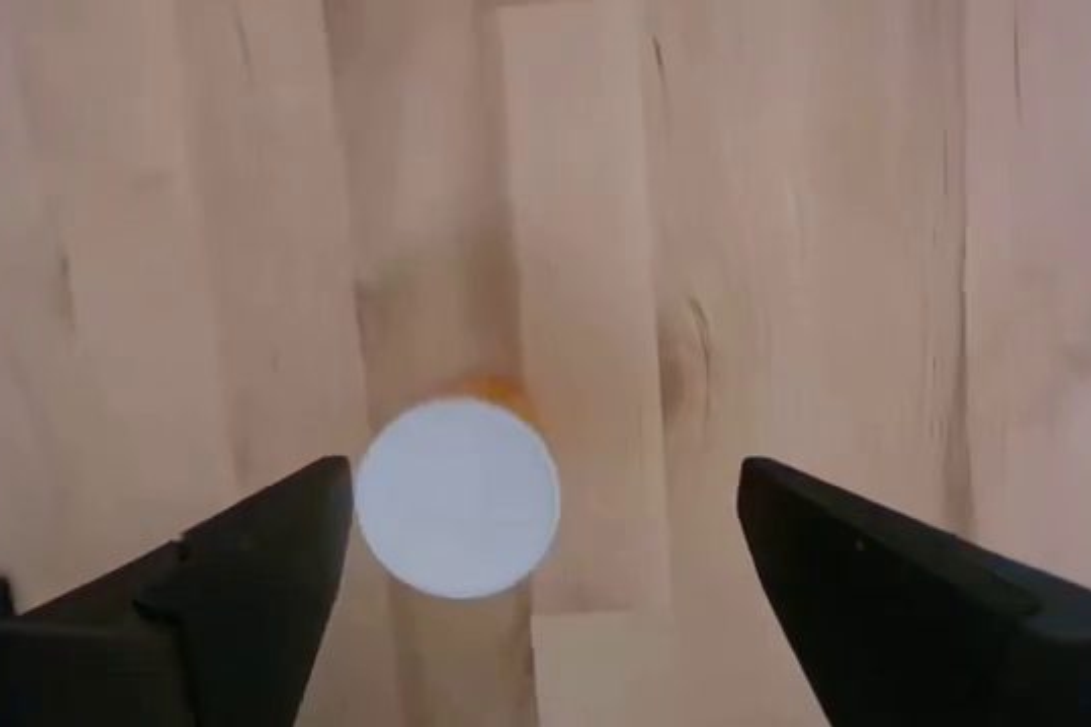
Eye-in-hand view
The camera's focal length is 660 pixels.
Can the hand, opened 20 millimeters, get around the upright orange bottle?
No
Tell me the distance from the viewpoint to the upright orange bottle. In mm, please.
Maybe 143 millimeters.
